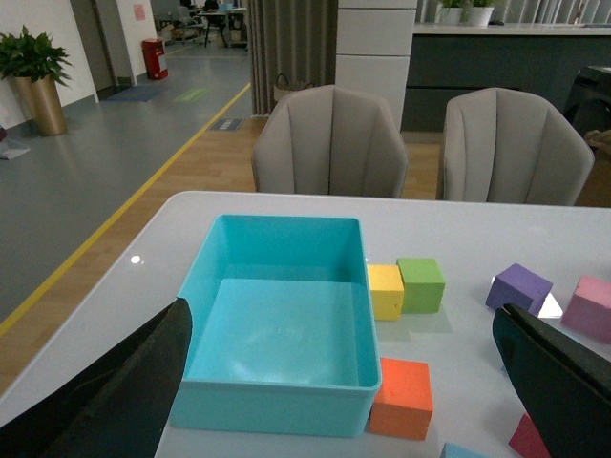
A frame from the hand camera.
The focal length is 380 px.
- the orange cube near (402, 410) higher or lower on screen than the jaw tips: Lower.
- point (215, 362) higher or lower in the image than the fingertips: Lower.
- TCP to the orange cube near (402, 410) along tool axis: 6.8 inches.
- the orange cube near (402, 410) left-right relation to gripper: Right.
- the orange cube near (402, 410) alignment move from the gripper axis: Right by 3.6 inches, then down by 11.3 inches.
